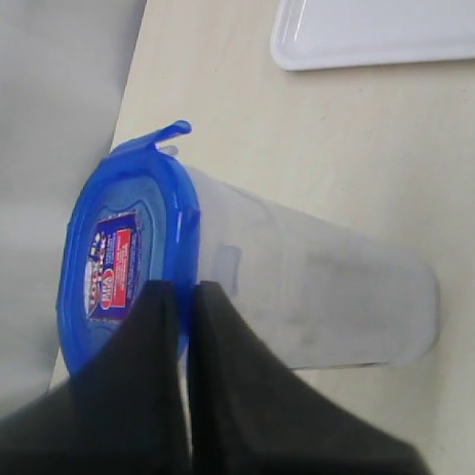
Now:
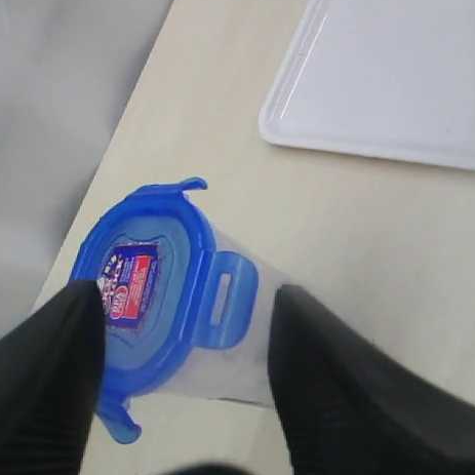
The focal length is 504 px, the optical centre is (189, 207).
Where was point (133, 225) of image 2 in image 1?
[112, 193]
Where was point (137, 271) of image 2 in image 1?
[120, 249]
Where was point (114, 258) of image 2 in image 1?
[97, 236]
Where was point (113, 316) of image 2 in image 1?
[103, 306]
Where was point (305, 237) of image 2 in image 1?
[339, 171]
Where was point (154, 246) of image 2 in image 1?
[132, 216]
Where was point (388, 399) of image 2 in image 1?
on the gripper
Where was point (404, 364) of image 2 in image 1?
[473, 303]
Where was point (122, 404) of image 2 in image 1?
moved
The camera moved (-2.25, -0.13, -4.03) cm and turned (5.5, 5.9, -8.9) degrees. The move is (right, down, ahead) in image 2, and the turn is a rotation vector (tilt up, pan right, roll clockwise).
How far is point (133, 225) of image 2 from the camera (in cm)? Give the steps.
Match in image 1: (112, 193)
Lens distortion: small
Without the rotation = (112, 193) rotated by (-5.5, -5.9, 8.9) degrees = (57, 225)
Shift in x = 57 − 133 = -76 px
Pixels from centre = 57 − 189 = -132 px
Depth = (focal length × move right − pixels from centre × move ahead) / shift = (504 × (-2.25) − (-132) × (-4.03)) / (-76) = (-1134 − 531.96) / (-76) = -1665.96 / (-76) = 21.9 cm
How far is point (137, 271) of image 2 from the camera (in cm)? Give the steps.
Match in image 1: (120, 249)
Lens distortion: small
Without the rotation = (120, 249) rotated by (-5.5, -5.9, 8.9) degrees = (55, 284)
Shift in x = 55 − 137 = -82 px
Pixels from centre = 55 − 189 = -134 px
Depth = (focal length × move right − pixels from centre × move ahead) / shift = (504 × (-2.25) − (-134) × (-4.03)) / (-82) = (-1134 − 540.02) / (-82) = -1674.02 / (-82) = 20.4 cm
